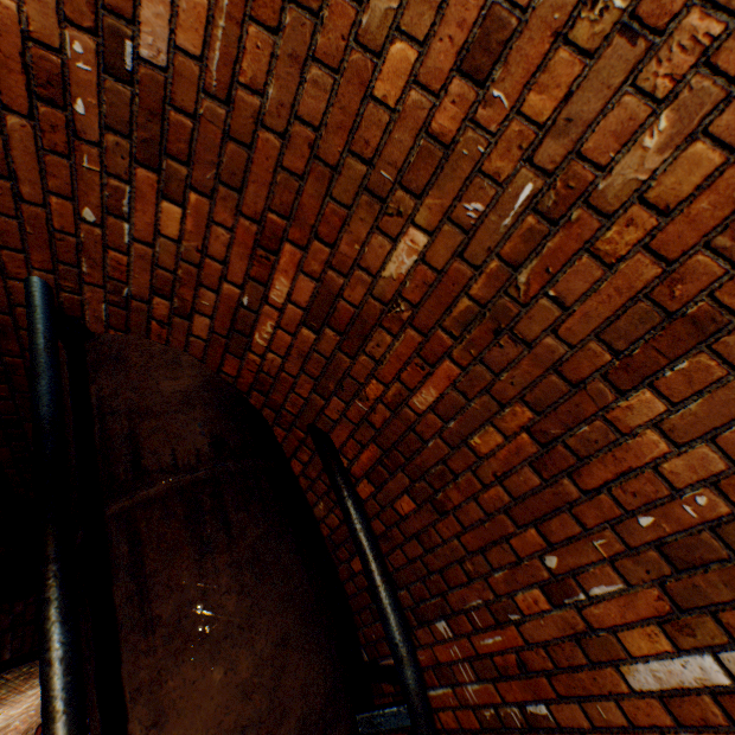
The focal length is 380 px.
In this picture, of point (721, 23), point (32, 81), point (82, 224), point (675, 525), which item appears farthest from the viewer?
point (82, 224)

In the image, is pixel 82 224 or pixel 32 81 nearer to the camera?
pixel 32 81

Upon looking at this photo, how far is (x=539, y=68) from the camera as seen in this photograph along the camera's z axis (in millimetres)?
901

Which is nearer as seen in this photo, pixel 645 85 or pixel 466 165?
pixel 645 85

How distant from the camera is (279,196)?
131 centimetres

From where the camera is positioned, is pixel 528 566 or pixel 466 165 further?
pixel 528 566

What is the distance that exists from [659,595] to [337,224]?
5.02ft

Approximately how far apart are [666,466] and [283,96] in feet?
5.00

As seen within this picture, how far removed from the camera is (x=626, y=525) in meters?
1.15

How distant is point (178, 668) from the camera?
1290 mm

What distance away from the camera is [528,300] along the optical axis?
3.79 feet

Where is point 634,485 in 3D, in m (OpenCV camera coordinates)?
(0.79, 0.35, 1.11)

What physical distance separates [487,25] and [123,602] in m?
2.09

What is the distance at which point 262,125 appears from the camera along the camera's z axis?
3.88 ft

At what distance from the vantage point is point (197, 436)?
1.72 meters

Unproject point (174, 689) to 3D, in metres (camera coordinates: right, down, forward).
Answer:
(-0.64, 1.06, 1.27)

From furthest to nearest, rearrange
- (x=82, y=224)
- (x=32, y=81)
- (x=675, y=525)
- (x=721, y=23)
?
(x=82, y=224) → (x=32, y=81) → (x=675, y=525) → (x=721, y=23)

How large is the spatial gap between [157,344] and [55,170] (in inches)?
32.0

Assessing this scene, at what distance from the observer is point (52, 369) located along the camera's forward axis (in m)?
1.55

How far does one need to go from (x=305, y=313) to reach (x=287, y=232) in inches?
13.2

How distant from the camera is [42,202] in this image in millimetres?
1402

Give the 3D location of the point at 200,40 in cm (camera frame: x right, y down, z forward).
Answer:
(-47, -92, 106)

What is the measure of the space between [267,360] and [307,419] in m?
0.37
